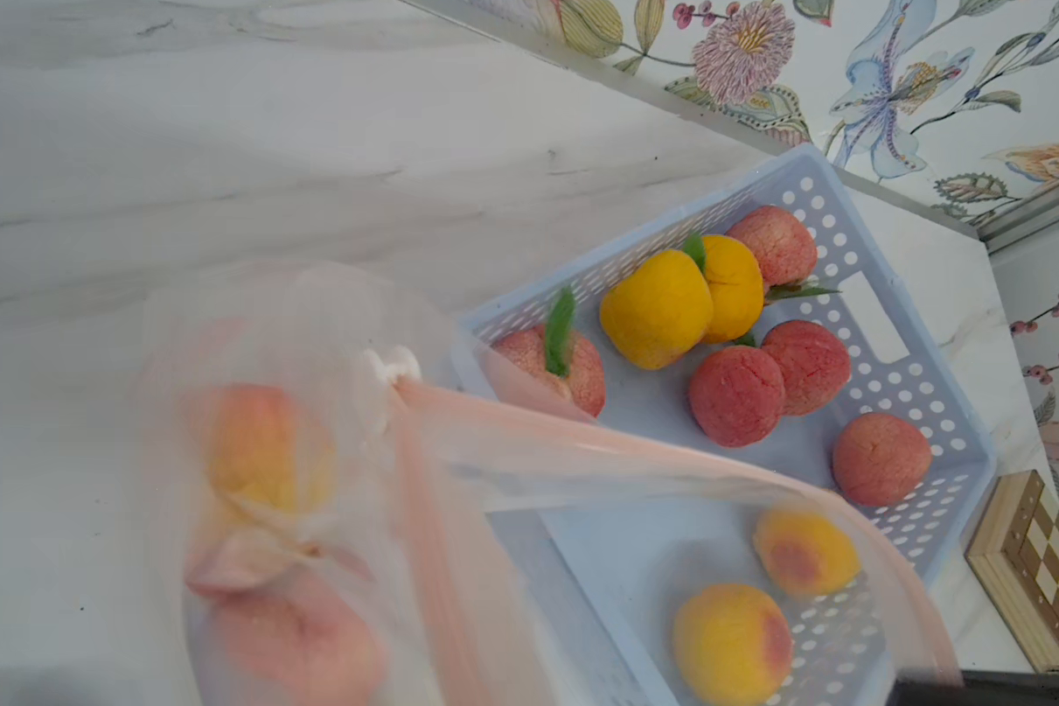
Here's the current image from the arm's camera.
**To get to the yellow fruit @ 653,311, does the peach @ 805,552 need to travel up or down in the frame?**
up

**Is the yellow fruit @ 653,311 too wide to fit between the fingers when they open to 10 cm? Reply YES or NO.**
NO

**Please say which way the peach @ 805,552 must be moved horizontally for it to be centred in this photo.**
left

